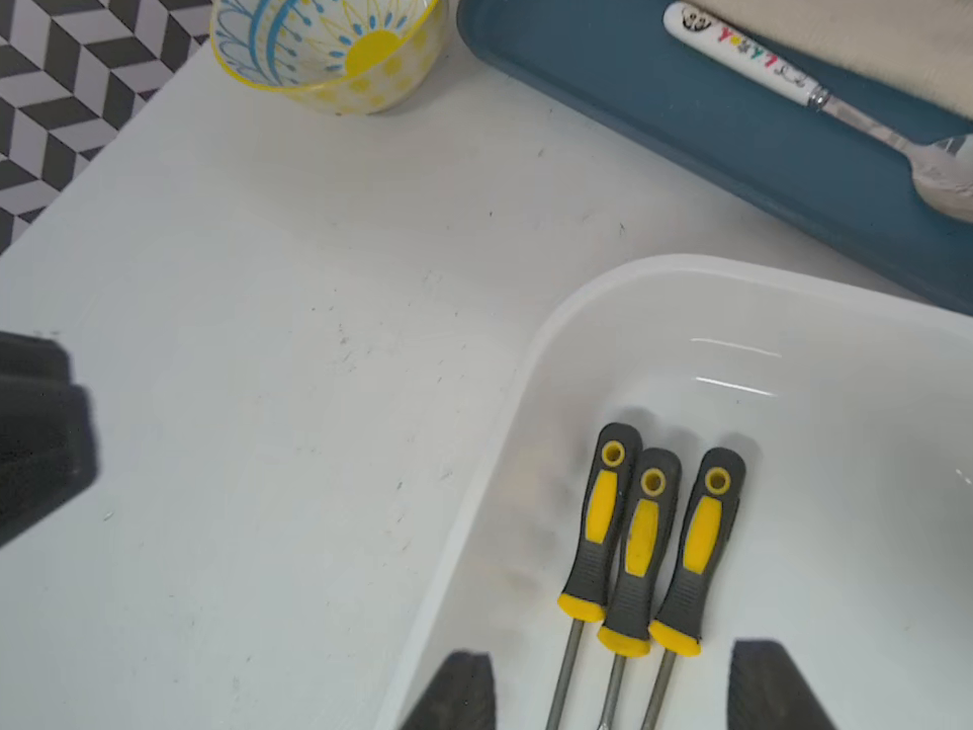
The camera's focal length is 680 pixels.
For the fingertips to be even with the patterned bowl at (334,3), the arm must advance 361 millimetres.
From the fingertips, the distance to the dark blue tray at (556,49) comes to 296 millimetres.
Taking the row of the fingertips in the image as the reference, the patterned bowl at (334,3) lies above it.
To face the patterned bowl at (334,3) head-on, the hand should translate 138 millimetres to the left and 45 millimetres up.
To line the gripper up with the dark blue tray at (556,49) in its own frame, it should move 7 millimetres to the left and 31 millimetres up.
